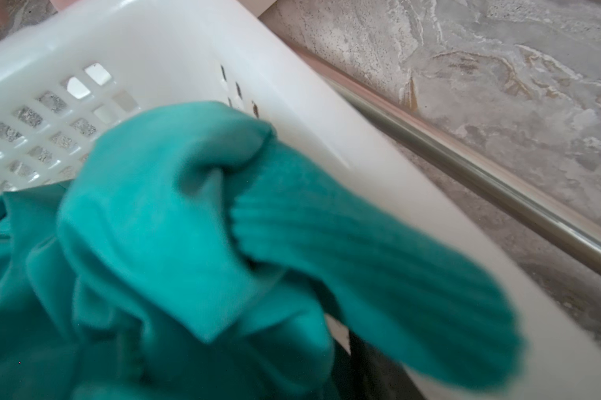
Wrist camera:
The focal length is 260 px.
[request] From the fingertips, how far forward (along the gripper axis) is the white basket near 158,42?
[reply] 62 millimetres.
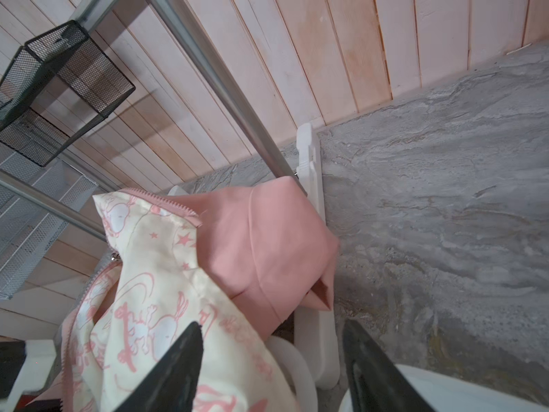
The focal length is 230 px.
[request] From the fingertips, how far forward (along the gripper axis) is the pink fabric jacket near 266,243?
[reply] 100 millimetres.
